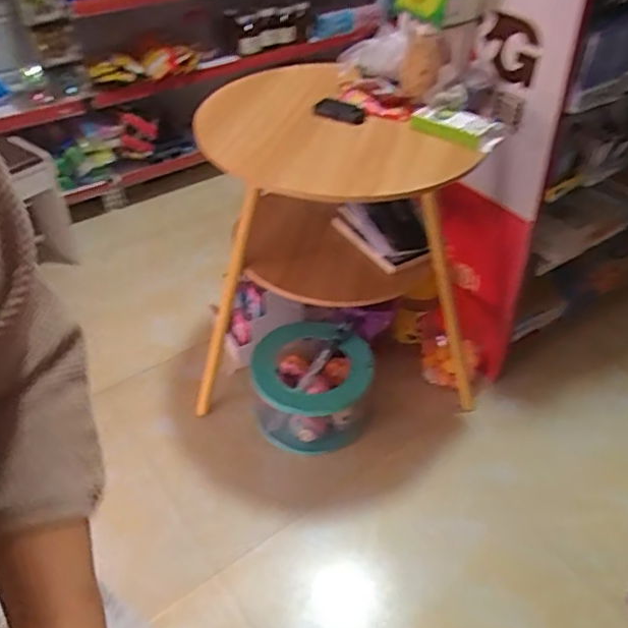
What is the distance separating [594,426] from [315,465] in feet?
2.260

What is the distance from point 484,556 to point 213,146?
39.13 inches

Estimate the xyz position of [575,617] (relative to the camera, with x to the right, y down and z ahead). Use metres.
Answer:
(0.502, 0.582, 1.087)

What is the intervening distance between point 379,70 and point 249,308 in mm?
624

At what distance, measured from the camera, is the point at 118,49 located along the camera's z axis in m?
1.817

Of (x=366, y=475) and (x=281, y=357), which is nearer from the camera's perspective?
(x=366, y=475)

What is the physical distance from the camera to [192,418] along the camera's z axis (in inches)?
55.36

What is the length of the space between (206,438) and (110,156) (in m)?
1.055

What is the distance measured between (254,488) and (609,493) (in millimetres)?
782

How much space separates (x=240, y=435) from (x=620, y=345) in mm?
1034

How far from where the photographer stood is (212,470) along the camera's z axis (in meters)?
1.309

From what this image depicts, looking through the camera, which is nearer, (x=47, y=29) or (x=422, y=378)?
(x=422, y=378)

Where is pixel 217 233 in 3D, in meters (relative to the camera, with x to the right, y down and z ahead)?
(-0.308, -0.256, 1.813)

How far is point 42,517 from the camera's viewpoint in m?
0.326

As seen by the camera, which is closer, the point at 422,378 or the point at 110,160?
the point at 422,378

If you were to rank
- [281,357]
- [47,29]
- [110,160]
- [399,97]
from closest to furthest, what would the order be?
[399,97], [281,357], [47,29], [110,160]

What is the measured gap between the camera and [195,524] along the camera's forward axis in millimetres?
1225

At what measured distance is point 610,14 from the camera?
3.652 ft

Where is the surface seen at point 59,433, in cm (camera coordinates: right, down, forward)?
(-15.6, 7.3, 34.8)

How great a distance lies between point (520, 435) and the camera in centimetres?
136.5

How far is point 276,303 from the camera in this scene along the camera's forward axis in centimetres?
135.4

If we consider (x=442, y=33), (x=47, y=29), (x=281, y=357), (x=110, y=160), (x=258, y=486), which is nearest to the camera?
(x=442, y=33)

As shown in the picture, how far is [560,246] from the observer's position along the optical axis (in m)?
1.360
